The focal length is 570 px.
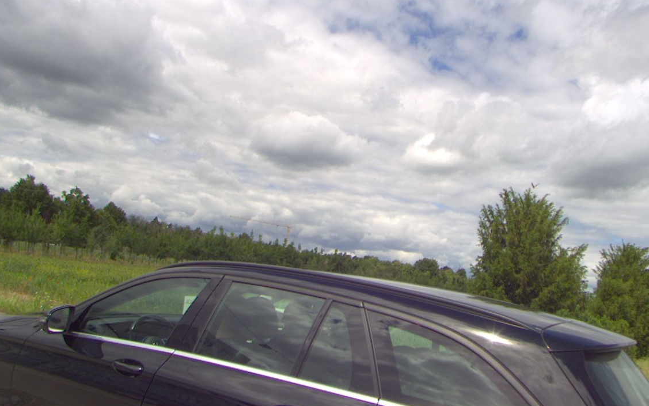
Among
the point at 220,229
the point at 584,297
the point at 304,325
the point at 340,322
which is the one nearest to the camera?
the point at 340,322

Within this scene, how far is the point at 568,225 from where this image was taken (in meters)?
15.9

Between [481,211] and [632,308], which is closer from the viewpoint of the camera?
[481,211]

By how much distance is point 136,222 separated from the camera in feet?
211

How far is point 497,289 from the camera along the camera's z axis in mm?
15349

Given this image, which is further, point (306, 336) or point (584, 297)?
point (584, 297)

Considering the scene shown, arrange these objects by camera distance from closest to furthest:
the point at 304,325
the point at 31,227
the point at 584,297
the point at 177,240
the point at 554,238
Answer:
the point at 304,325 < the point at 554,238 < the point at 584,297 < the point at 31,227 < the point at 177,240

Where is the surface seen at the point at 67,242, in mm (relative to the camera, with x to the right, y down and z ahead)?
(-28700, 4398, 64668)

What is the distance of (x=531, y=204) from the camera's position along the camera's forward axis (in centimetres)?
1599

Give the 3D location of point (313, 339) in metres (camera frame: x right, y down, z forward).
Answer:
(-0.07, 0.84, 3.58)

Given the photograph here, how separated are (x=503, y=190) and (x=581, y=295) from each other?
5.40m

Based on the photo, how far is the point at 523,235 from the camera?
15569 millimetres

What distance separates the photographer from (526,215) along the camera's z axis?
16.0 m

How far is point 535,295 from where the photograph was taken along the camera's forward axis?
49.7 feet

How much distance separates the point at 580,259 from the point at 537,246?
1.36 metres

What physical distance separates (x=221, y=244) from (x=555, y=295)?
2454 inches

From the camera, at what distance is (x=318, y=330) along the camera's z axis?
3596 millimetres

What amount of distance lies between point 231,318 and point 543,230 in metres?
13.9

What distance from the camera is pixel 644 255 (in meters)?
28.8

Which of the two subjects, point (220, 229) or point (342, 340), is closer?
point (342, 340)

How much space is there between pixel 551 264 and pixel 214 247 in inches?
2420

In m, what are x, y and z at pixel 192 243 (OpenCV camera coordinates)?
(-15.82, 4.81, 68.97)

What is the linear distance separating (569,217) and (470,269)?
3.08m
